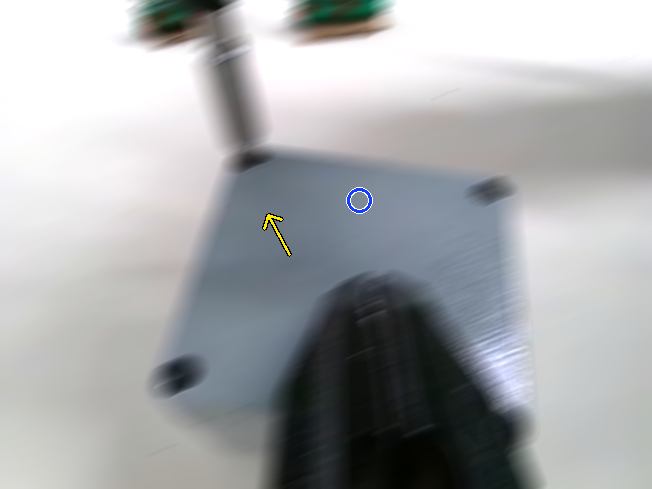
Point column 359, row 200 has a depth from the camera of 11.7 centimetres.
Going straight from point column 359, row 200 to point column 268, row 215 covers 2.3 centimetres.
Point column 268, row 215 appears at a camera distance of 11.5 centimetres.
